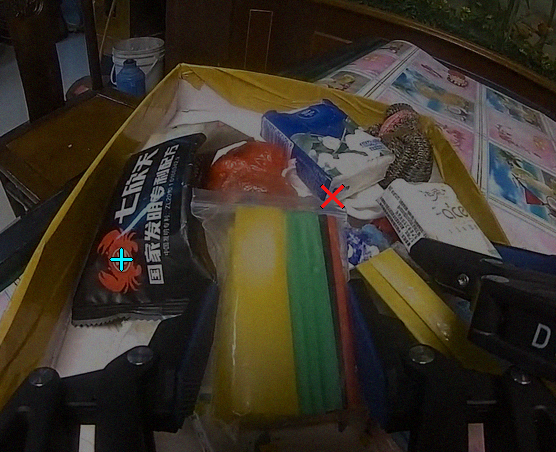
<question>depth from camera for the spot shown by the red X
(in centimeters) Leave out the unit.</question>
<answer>19.6</answer>
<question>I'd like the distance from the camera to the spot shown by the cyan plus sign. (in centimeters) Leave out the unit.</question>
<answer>13.5</answer>
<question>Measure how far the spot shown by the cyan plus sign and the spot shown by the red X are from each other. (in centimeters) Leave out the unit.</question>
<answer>11.8</answer>
